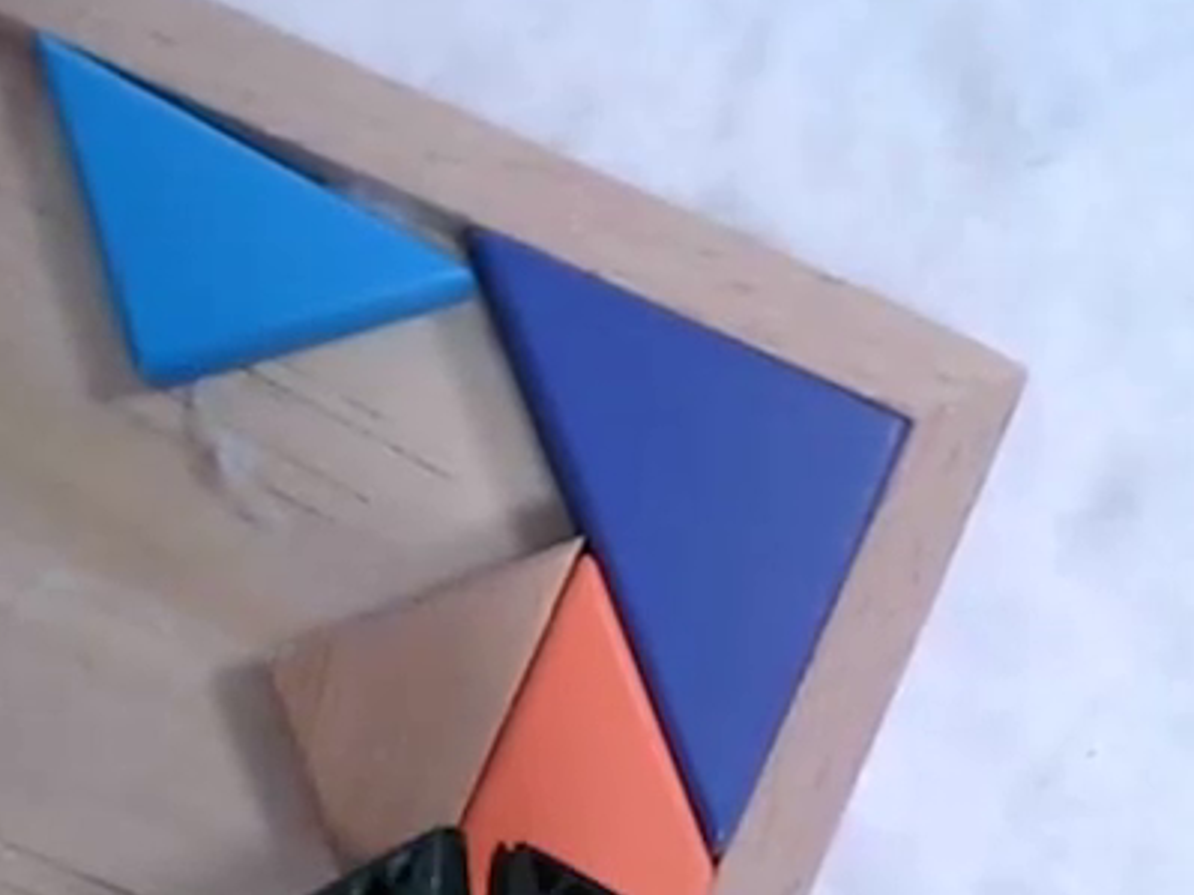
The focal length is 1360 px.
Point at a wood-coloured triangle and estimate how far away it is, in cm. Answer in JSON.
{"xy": [402, 707], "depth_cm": 13.4}
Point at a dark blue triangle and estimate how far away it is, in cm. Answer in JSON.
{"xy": [713, 522], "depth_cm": 13.7}
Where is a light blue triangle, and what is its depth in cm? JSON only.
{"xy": [216, 228], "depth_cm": 13.3}
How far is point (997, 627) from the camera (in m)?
0.147
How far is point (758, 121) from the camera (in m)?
0.145
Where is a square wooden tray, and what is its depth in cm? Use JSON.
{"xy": [746, 288], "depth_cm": 13.7}
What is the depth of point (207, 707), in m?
0.141
